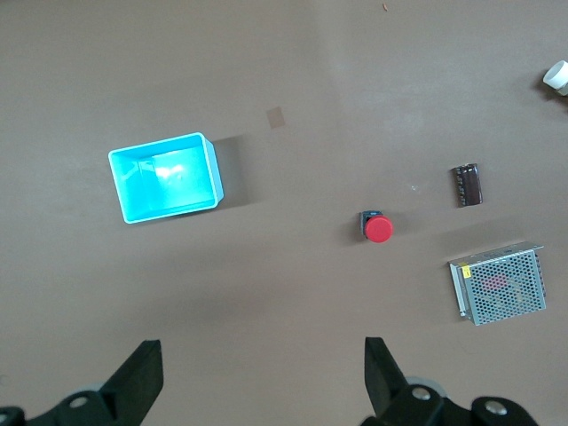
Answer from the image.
- How far off is the cyan box from whoever took this picture?
- 56.2 cm
- how far apart the spot at x=363, y=161 and the spot at x=385, y=311
- 25.3 cm
- please estimate depth for the spot at x=153, y=137
- 55.5 cm
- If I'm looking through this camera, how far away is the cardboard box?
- no cardboard box in this image
